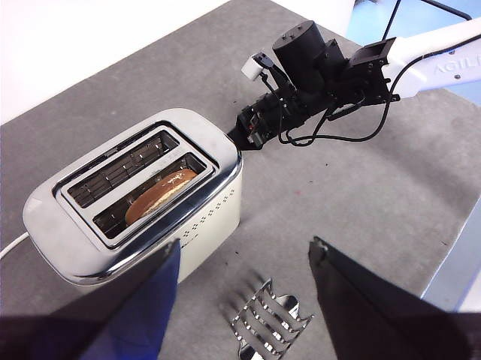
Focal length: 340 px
Question: The bread located at x=149, y=202: how far in front of the fingers, along the direction the hand points? Answer in mm. Digits only.
Answer: 247

Question: Determine how far the end effector tips are from the toaster located at x=74, y=213. Answer in mm. Digits only.
Answer: 314

Question: quick check: the bread located at x=149, y=202 left or right of the tool tip
Answer: left

